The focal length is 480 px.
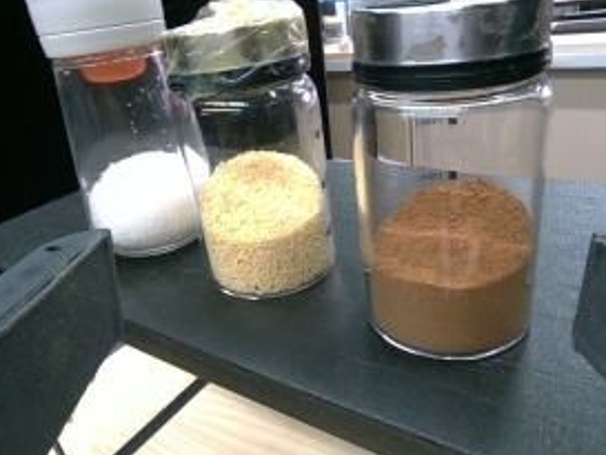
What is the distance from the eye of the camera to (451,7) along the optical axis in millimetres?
112

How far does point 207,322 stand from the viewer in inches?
7.55

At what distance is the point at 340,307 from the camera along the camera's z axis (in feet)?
0.628

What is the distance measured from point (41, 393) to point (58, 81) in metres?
0.188

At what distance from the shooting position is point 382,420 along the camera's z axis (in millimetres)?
140

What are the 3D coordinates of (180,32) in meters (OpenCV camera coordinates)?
(-0.042, -0.067, 0.163)

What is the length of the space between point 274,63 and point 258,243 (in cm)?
6.8

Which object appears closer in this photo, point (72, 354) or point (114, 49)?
point (72, 354)

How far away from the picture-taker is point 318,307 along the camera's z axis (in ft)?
0.633

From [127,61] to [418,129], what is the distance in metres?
0.144

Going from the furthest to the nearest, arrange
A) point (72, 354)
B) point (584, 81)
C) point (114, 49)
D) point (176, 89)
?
point (584, 81), point (114, 49), point (176, 89), point (72, 354)

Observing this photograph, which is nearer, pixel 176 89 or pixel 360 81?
pixel 360 81

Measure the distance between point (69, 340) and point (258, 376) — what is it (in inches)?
3.78

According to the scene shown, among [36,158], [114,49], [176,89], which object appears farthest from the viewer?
[36,158]

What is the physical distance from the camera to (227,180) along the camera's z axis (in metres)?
0.183

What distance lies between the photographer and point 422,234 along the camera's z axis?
0.140 meters

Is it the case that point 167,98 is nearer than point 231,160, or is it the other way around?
point 231,160

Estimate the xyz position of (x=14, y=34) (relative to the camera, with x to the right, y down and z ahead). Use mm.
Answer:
(-664, -445, 1083)

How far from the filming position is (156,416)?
0.441 metres

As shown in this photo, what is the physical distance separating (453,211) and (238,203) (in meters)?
0.085

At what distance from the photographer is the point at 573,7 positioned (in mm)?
1593

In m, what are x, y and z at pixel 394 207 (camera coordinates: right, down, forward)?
(0.027, -0.006, 0.142)
